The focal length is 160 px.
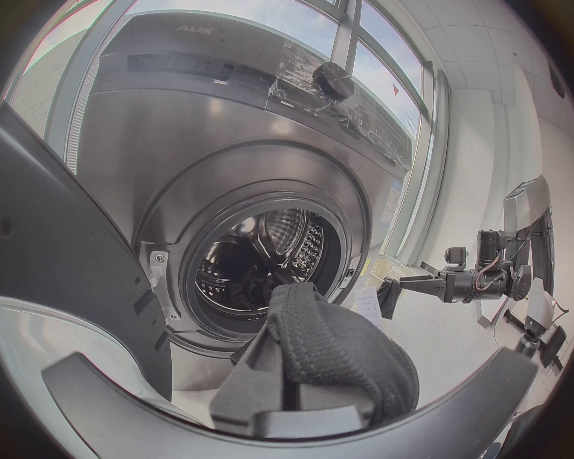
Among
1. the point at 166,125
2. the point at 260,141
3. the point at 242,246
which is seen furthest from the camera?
the point at 242,246

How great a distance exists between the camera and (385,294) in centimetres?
57.7

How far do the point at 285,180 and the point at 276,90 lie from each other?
11.4 cm

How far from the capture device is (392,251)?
1.764m

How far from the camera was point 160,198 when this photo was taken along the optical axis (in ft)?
0.456

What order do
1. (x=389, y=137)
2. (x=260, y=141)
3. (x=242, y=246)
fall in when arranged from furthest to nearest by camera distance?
(x=242, y=246) → (x=389, y=137) → (x=260, y=141)

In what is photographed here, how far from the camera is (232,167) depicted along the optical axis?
166 millimetres

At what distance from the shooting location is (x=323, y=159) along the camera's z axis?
21.4cm

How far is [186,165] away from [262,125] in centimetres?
9.5

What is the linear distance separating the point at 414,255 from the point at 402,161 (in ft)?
6.895

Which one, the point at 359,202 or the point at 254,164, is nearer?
the point at 254,164

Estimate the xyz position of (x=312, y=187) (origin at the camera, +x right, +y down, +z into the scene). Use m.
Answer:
(0.039, -0.063, 0.229)

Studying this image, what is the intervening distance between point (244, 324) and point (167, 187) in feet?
1.058

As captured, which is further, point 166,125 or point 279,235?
point 279,235

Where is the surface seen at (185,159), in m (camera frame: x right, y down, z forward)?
(-0.105, -0.073, 0.136)

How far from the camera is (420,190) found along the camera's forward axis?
1.514 m

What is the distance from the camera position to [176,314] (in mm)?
198

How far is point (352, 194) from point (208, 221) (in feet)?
0.779

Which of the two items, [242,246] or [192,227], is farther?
[242,246]

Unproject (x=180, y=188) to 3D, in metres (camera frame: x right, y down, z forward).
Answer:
(-0.117, -0.044, 0.147)

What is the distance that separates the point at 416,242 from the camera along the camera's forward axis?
5.359ft

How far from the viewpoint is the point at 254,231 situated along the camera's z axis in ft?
1.755

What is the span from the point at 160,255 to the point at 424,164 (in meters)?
2.357
